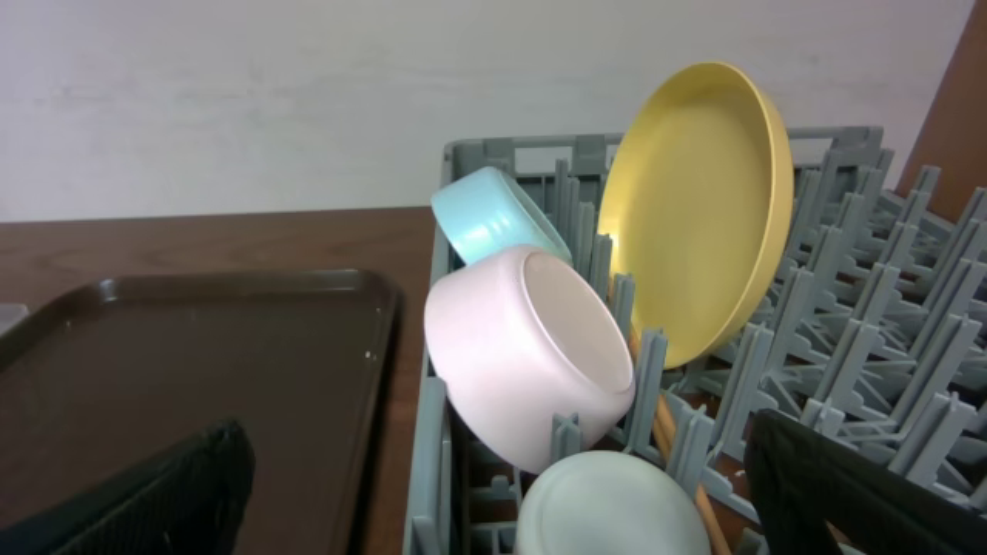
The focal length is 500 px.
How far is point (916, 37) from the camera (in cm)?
55.0
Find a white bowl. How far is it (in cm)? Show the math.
Pixel: (605, 506)
Edges: (523, 503), (693, 503)
Apparent span = 693 - 523 = 170 px
Physical span ~ 5.3 cm
Distance = focal length * physical span / apparent span = 500 * 5.3 / 170 = 15.6 cm
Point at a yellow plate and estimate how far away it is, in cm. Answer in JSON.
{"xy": [697, 195], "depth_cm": 31.2}
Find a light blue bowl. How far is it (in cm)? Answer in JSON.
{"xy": [491, 218], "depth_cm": 31.6}
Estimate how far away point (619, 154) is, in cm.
37.0
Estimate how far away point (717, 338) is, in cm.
24.4
